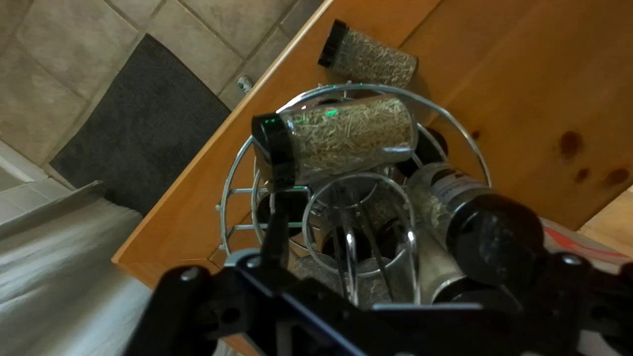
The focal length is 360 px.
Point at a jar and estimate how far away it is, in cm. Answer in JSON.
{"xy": [328, 140], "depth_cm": 19.8}
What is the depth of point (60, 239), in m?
0.954
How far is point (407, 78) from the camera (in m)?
0.343
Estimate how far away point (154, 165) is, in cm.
128.8
